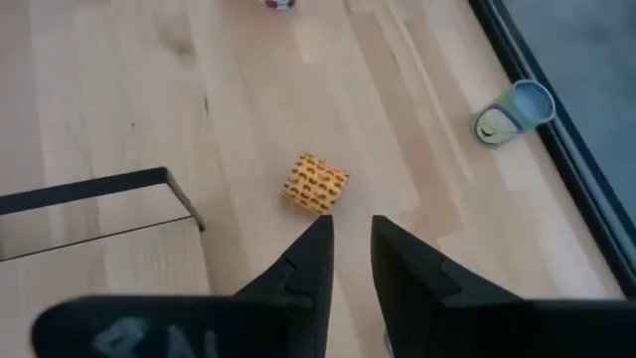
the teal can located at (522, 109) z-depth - 40.9 cm
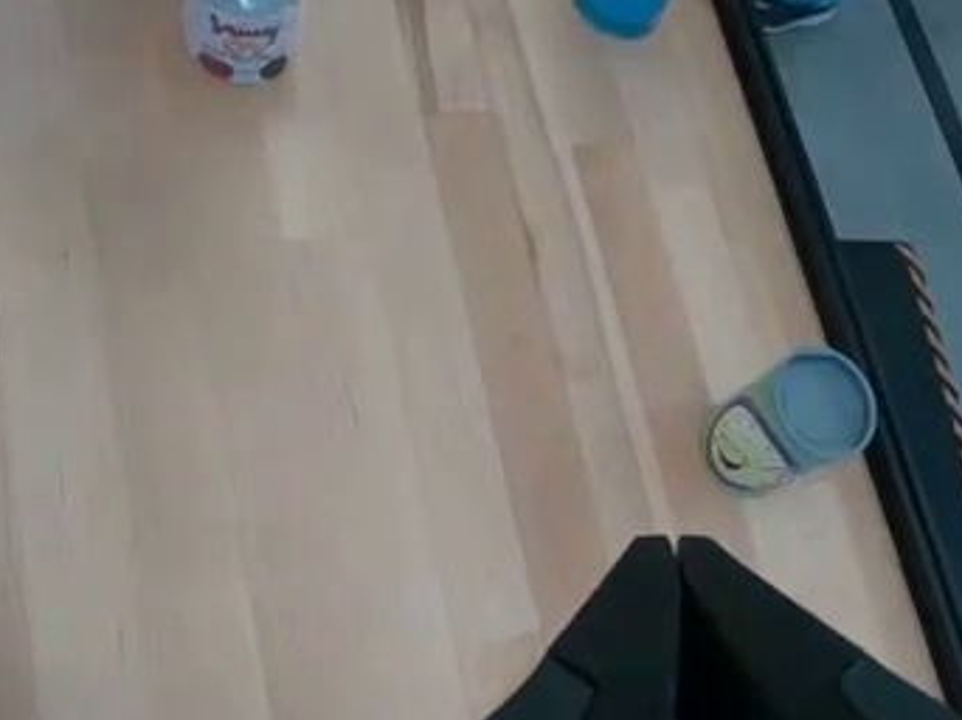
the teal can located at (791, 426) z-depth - 48.4 cm
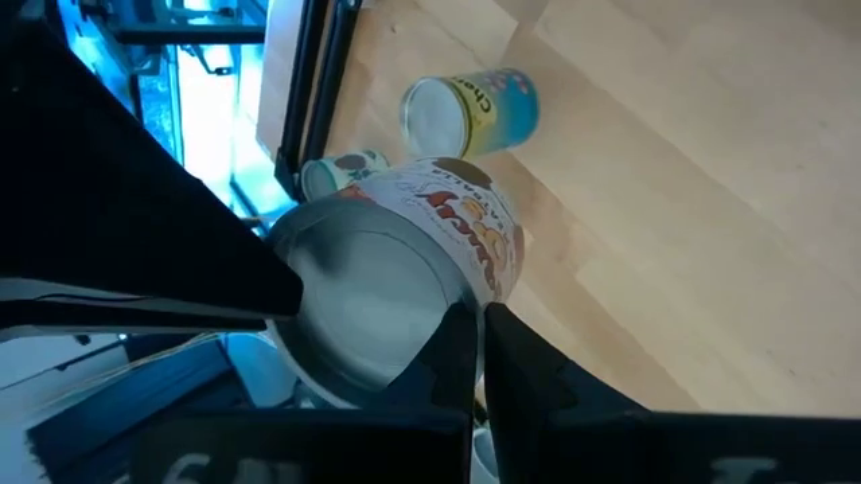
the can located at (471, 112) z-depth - 31.4 cm
